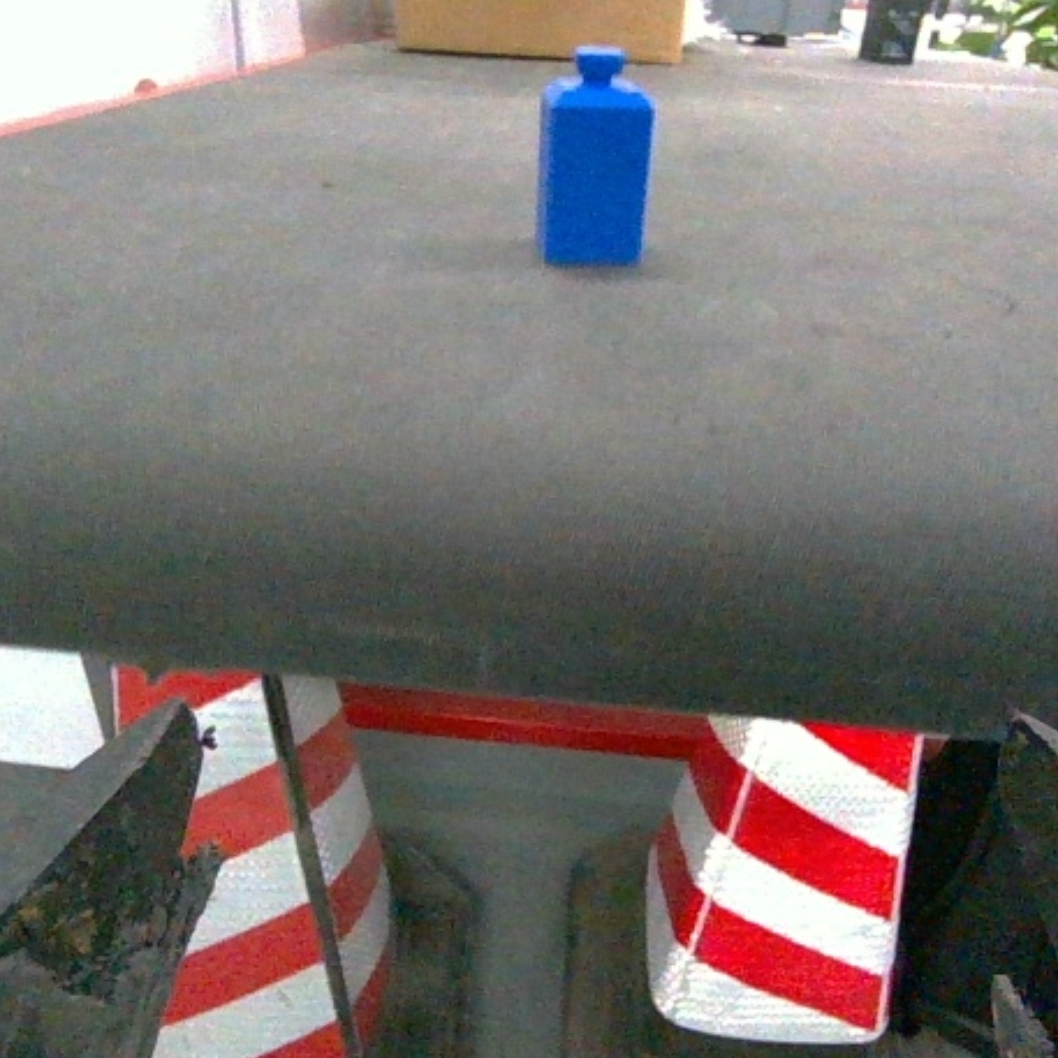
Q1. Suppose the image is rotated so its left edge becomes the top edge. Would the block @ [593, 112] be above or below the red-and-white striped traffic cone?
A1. above

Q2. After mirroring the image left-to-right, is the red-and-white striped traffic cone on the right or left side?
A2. left

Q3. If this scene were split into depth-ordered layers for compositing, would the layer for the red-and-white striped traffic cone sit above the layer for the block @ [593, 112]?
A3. no

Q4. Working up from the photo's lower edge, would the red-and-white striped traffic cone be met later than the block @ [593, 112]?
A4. no

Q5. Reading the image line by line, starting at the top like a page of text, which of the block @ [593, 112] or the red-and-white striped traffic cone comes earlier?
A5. the block

